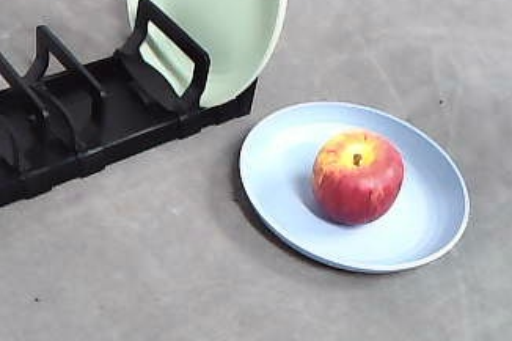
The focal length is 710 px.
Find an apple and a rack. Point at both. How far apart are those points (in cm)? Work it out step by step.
Apple: at (360, 176), depth ≈ 57.0 cm
Rack: at (2, 143), depth ≈ 59.1 cm
Gap across the image ≈ 29.3 cm
Depth gap = 59.1 − 57.0 = 2.1 cm
Total distance = √(gap across the image² + depth gap²) = √(29.3² + 2.1²) = 29.4 cm
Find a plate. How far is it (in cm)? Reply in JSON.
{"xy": [424, 212], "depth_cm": 62.0}
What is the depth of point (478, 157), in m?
0.683
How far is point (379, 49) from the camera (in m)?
0.777
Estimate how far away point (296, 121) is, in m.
0.665
